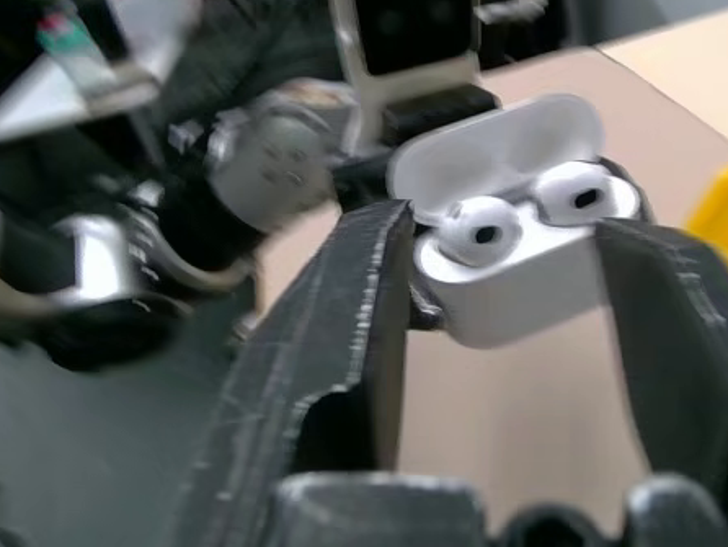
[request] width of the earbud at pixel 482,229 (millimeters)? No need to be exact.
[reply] 15 mm
